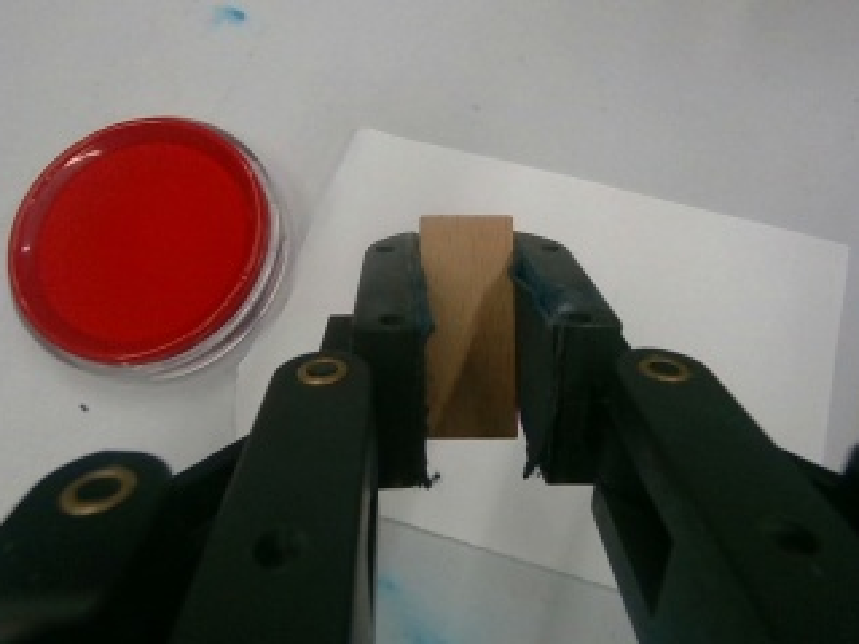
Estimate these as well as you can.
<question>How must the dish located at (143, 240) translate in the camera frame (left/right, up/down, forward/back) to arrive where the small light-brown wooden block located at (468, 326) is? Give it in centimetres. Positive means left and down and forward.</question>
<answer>-9, 2, -6</answer>
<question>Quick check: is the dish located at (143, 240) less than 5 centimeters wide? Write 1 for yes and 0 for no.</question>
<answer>0</answer>
